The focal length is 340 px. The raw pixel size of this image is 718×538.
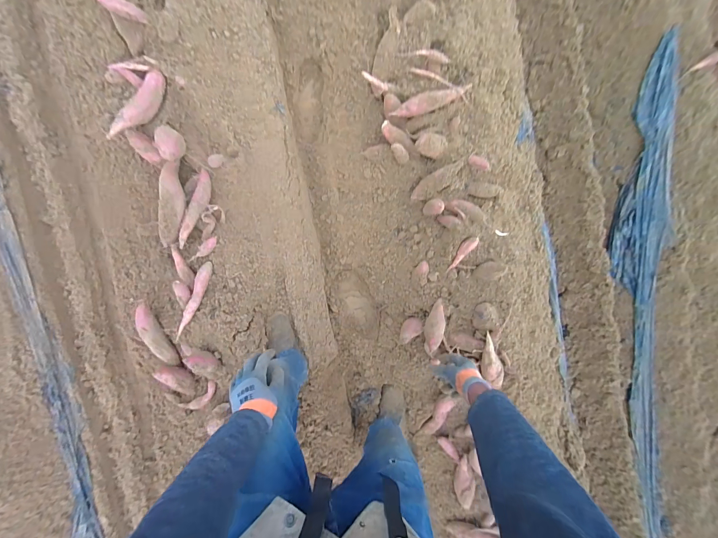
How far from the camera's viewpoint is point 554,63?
4.693 feet

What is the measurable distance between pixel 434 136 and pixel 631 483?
1.697m

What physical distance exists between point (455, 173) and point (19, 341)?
1673 millimetres

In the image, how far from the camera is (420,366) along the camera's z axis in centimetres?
133.9

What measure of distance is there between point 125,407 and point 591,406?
77.13 inches

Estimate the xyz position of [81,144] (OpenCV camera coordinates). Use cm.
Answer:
(-102.0, -45.9, 124.7)

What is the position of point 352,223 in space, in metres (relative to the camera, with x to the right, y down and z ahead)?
(-0.025, -0.179, 1.332)

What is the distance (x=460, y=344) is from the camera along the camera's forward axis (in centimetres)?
125.1

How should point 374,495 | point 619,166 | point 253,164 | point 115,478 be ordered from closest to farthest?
point 374,495 → point 253,164 → point 115,478 → point 619,166

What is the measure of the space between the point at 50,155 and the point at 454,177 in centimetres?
146.5

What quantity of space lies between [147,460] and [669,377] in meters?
2.215

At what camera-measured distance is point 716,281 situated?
55.24 inches

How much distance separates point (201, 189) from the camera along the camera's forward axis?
3.670 ft

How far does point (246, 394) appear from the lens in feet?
2.155

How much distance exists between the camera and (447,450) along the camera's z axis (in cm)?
139.1

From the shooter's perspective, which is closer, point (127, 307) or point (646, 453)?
point (127, 307)

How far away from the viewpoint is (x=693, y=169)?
56.42 inches

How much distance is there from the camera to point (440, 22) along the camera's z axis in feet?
3.997

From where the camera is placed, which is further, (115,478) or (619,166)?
(619,166)

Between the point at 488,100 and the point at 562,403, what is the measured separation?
1263mm

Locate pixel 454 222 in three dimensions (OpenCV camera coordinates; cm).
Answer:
(34.2, -16.6, 122.0)

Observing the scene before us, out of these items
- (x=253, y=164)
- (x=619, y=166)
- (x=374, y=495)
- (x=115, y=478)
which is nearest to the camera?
(x=374, y=495)
